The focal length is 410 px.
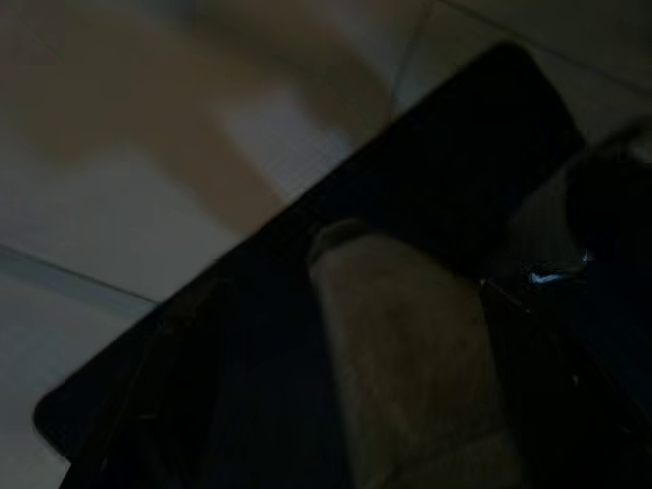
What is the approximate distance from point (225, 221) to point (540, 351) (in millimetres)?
489

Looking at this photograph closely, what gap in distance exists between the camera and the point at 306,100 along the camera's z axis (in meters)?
0.539

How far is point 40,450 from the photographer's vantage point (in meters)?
0.523

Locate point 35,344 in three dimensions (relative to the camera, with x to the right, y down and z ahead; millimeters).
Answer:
(-373, 128, 509)

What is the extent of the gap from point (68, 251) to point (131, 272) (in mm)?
82

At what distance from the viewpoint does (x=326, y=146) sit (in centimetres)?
54.8

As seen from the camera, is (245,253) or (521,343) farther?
(245,253)

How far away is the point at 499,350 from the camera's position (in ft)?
0.320

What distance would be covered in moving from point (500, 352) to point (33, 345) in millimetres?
595

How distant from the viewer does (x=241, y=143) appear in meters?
0.532

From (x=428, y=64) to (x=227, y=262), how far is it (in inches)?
15.22

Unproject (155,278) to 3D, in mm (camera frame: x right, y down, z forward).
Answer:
(-226, 45, 530)

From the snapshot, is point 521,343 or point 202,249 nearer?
point 521,343

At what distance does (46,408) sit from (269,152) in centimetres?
44.2

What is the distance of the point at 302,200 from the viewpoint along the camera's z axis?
0.541 m

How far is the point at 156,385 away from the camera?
69 millimetres

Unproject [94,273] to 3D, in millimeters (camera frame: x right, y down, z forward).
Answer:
(-301, 38, 519)

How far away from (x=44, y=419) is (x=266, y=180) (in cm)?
42.4

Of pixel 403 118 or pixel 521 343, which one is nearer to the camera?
pixel 521 343

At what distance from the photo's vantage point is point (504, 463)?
0.099 metres

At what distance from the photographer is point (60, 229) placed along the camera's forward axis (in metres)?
0.512
